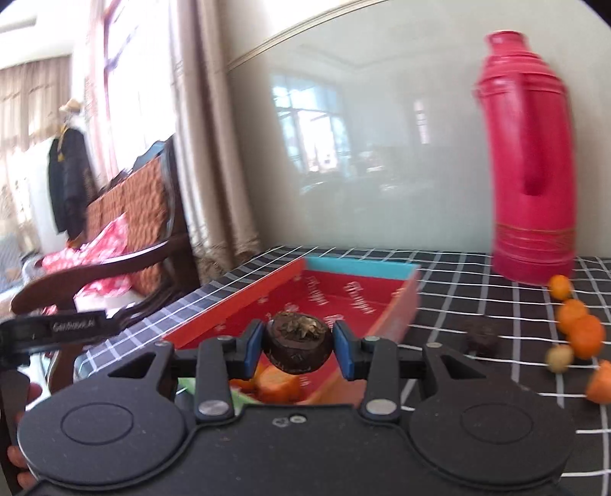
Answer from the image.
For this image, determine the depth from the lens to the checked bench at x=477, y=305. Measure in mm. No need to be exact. 288 mm
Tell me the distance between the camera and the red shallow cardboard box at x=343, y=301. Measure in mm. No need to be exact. 368 mm
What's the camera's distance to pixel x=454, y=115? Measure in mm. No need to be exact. 400 mm
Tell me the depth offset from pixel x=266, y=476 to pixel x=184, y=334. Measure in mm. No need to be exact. 217 mm
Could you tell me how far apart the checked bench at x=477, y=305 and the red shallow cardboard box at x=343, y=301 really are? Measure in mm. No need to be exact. 174 mm
